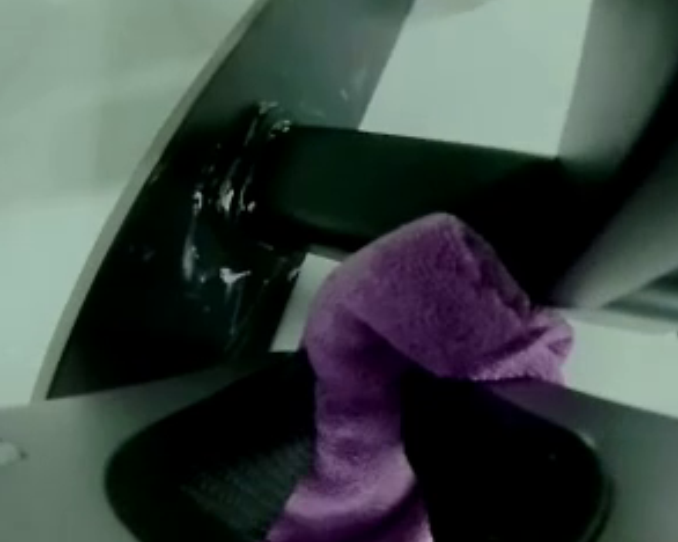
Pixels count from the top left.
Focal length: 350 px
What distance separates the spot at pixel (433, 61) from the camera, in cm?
I'd say 19.5 centimeters.
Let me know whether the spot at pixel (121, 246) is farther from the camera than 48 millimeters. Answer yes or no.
Yes
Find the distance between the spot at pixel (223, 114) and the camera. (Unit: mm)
I'd say 112 millimeters.
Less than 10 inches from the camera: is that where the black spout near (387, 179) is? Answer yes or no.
Yes
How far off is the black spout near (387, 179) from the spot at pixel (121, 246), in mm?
They're about 83 millimeters apart.
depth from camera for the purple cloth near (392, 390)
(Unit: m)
That's 0.104 meters.
